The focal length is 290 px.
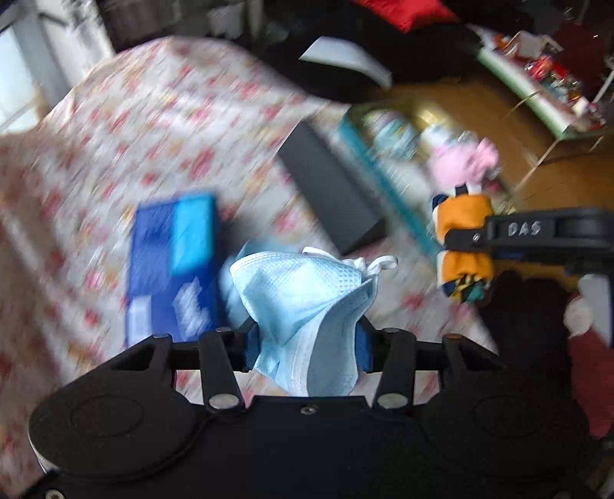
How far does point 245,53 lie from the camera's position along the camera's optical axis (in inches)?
20.28

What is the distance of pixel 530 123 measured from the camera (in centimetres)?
107.2

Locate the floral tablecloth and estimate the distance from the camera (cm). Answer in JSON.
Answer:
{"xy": [154, 127], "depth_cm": 37.7}

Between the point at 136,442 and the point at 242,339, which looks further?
the point at 242,339

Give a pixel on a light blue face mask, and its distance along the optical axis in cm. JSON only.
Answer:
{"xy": [307, 303], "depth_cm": 11.7}

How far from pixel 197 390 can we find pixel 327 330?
198 mm

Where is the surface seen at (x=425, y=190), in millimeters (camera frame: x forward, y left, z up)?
(344, -151, 78)

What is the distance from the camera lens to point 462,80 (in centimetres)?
115.7

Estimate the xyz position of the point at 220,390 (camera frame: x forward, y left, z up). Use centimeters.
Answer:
(6.4, 2.2, -3.5)

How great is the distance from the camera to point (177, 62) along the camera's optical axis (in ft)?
1.384

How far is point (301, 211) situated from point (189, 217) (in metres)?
0.128

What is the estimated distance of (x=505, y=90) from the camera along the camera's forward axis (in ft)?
3.779

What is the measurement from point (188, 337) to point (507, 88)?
1824 mm

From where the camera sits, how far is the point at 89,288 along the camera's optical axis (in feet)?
0.891

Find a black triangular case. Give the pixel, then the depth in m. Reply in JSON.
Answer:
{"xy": [330, 184], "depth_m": 0.288}

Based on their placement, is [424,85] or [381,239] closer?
[381,239]

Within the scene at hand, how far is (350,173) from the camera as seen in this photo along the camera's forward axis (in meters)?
0.281

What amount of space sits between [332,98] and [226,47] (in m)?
0.280

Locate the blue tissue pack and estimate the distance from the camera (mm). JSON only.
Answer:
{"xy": [173, 261], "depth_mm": 232}

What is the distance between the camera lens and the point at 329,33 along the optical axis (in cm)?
73.4

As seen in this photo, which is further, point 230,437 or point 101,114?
point 101,114
